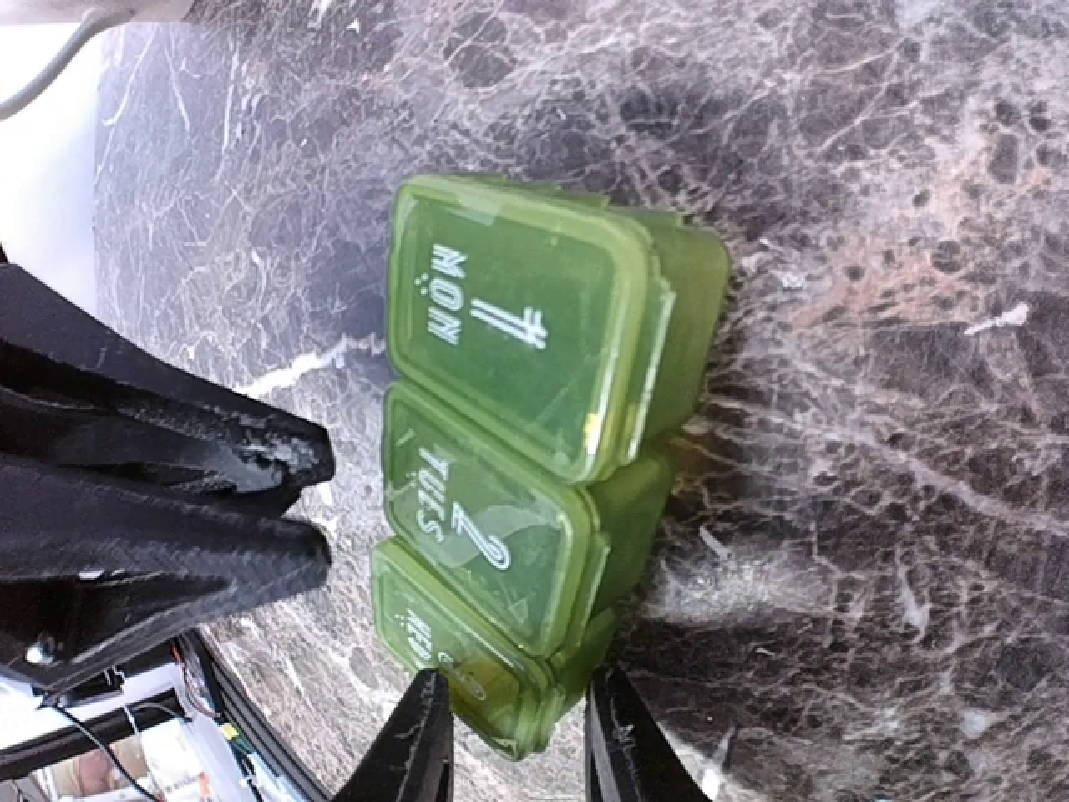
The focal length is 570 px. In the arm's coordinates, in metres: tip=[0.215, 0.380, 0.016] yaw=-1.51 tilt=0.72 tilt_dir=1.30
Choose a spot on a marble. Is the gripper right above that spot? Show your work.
Marble: at (844, 634)
Going straight down, the gripper lands at: (520, 692)
Gap right in the image ≈ 0.049 m
Gap up in the image ≈ 0.024 m
Image right, in the arm's axes = (cos(yaw), sin(yaw)) = (cos(-1.51), sin(-1.51)) = (0.061, -0.998)
Image up, in the arm's axes = (-sin(yaw), cos(yaw)) = (0.998, 0.061)
Move = gap right · image right + gap up · image up = 0.049 · (0.061, -0.998) + 0.024 · (0.998, 0.061) = (0.027, -0.047) m
Goal = tip + move = (0.215, 0.380) + (0.027, -0.047) = (0.242, 0.333) m
Length of the move = √(0.027² + (-0.047)²) = 0.054 m
Lined up (within 0.02 m)? 0.054 ≥ 0.02, so no
